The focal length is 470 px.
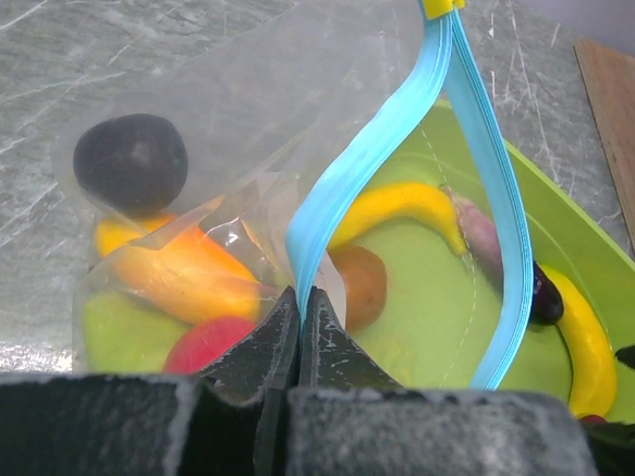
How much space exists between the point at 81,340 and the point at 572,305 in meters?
0.434

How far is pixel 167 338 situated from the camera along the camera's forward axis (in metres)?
0.297

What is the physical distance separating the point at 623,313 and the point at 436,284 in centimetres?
19.6

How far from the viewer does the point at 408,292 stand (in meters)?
0.430

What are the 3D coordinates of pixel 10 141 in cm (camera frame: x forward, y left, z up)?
(36.1, 23.4, 7.4)

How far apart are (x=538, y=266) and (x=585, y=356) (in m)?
0.096

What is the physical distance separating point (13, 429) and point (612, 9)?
0.859 m

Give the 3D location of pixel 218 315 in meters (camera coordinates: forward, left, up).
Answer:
(0.276, 0.058, -0.045)

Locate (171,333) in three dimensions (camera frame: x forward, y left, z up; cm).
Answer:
(29.6, 9.1, -6.0)

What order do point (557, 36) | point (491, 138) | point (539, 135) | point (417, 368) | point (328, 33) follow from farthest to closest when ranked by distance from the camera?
point (557, 36)
point (539, 135)
point (328, 33)
point (417, 368)
point (491, 138)

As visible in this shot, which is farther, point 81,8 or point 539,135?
point 539,135

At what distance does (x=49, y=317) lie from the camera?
12.87 inches

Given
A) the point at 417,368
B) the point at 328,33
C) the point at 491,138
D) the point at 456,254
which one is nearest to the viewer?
the point at 491,138

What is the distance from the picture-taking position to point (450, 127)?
0.447 meters

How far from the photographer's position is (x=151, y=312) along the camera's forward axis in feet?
0.984

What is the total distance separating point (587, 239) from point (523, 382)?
15.2 cm

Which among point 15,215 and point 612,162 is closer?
point 15,215

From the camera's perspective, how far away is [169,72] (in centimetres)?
43.1

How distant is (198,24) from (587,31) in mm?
593

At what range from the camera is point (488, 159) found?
0.173 m

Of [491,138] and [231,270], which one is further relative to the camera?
[231,270]

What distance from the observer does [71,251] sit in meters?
0.347

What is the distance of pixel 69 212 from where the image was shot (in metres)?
0.357
